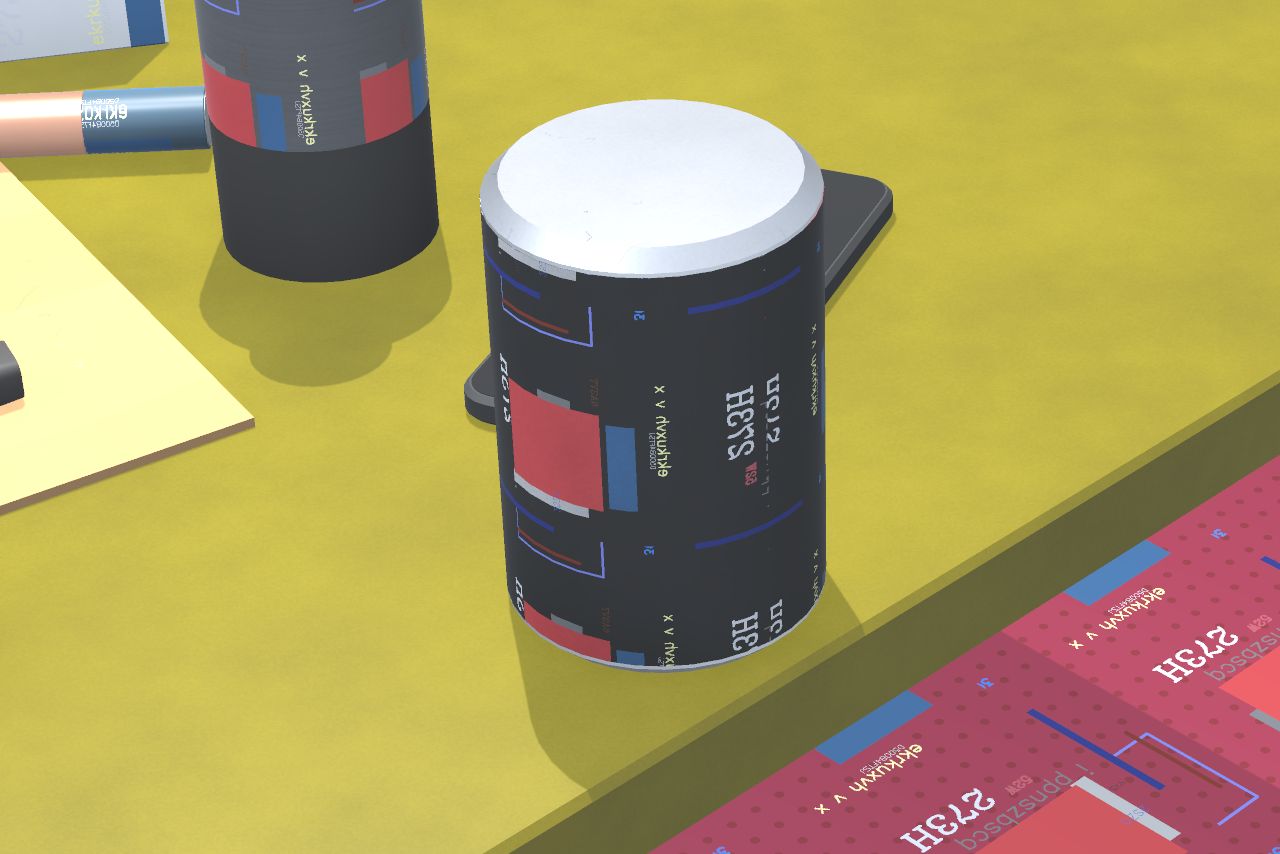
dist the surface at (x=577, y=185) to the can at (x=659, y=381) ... 4.6 centimeters
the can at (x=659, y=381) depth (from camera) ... 68.2 centimeters
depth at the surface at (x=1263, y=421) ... 82.6 centimeters
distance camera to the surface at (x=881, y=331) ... 84.8 centimeters
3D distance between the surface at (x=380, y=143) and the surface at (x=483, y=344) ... 6.2 centimeters
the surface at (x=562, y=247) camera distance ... 67.3 centimeters
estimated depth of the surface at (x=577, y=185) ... 69.2 centimeters
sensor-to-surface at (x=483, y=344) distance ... 84.9 centimeters
